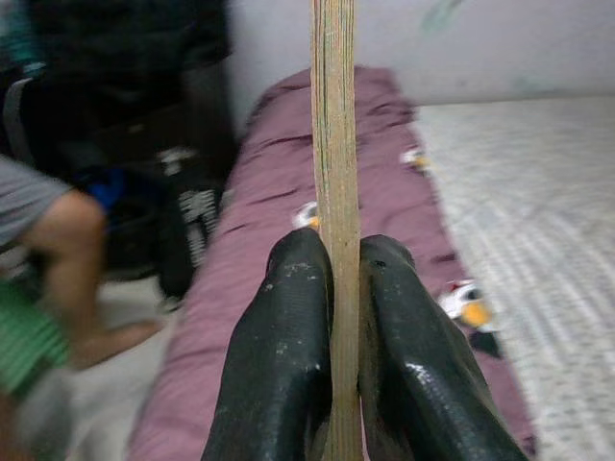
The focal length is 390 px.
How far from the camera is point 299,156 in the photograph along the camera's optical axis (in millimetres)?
983

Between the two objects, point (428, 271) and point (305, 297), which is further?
point (428, 271)

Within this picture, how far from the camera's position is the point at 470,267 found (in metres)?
0.640

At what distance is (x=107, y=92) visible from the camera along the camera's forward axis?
97.8 centimetres

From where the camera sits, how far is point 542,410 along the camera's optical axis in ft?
1.431

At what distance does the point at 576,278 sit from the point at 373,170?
45.0 centimetres

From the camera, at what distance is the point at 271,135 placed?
1.051 metres

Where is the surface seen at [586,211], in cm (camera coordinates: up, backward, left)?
(3.4, -73.6, -52.4)

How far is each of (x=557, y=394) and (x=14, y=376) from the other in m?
1.036

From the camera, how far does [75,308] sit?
0.881 meters

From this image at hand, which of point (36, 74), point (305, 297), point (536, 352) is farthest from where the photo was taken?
point (36, 74)

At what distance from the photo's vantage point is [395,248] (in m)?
0.085

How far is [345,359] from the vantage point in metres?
0.081

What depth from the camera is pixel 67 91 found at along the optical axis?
99.5cm

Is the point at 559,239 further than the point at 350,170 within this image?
Yes

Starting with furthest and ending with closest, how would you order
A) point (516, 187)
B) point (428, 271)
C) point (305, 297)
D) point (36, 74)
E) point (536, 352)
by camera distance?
1. point (36, 74)
2. point (516, 187)
3. point (428, 271)
4. point (536, 352)
5. point (305, 297)

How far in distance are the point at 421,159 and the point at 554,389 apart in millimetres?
598

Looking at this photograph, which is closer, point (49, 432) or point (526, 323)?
point (526, 323)

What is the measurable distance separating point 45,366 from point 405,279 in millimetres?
1141

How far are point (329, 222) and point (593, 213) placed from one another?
833 mm

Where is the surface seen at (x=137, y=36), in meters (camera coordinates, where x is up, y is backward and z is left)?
(0.440, -0.885, 0.390)

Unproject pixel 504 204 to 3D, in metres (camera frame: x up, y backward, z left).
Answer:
(0.052, -0.782, -0.391)

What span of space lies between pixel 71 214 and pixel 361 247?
926 millimetres
